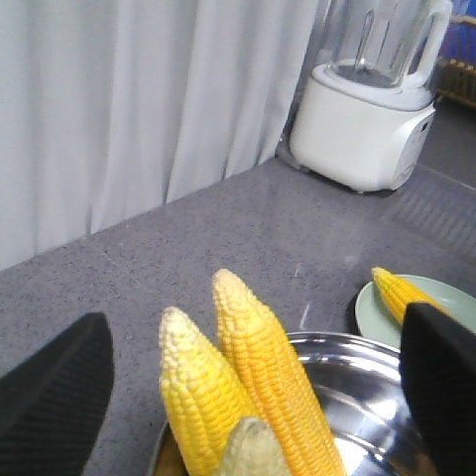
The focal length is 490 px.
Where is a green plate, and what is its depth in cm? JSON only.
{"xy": [378, 324], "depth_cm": 57.0}
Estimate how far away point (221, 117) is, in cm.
75.1
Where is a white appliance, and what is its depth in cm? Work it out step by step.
Pixel: (364, 116)
Opposite edges: (314, 67), (433, 105)
Span in the image = sqrt((433 - 314)^2 + (105 - 67)^2) = 125 px
True span: about 20.1 cm
Distance = focal length * true span / span in the image = 490 * 20.1 / 125 = 78.8 cm
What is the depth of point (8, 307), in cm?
51.2
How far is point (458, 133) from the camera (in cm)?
127.7
